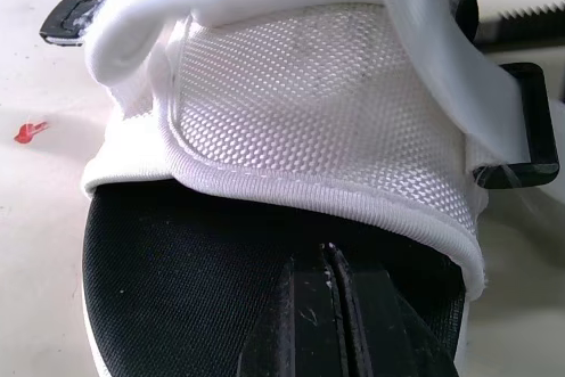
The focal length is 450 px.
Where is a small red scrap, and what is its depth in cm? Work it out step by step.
Position in the image: (31, 129)
Edges: (16, 141), (39, 121)
Size in the image = sqrt((39 - 16)**2 + (141 - 121)**2) = 30 px
Actual size ~ 1.2 cm
Depth = focal length * actual size / size in the image = 450 * 1.2 / 30 = 18.0 cm
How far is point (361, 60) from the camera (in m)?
0.093
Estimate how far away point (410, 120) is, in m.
0.089
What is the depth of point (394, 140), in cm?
8.7
